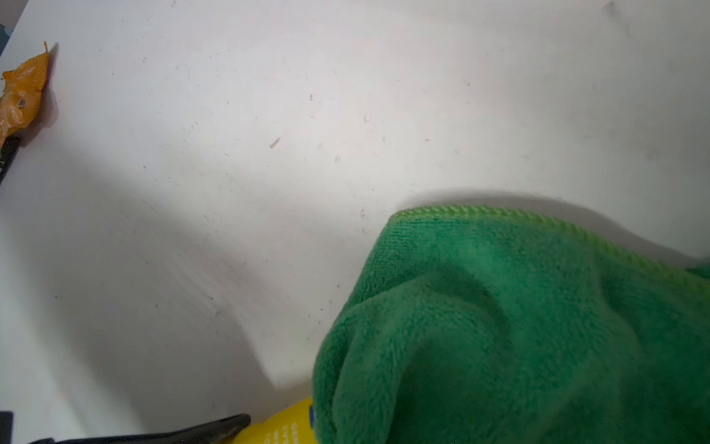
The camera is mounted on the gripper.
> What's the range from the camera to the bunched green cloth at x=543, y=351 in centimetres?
8.3 centimetres.
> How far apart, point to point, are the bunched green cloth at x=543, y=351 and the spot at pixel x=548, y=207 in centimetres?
5.0 centimetres.
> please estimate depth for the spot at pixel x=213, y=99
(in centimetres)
18.2 centimetres.
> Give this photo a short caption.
Folded cloth on a scuffed tabletop
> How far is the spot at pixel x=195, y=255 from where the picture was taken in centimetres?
16.4 centimetres.
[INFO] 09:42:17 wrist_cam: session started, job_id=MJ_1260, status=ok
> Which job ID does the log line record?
MJ_1260
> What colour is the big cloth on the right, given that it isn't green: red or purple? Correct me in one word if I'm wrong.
Green
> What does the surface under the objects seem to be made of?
It seems to be a smooth, hard, painted or laminated material, though the photo doesn't show exactly which.
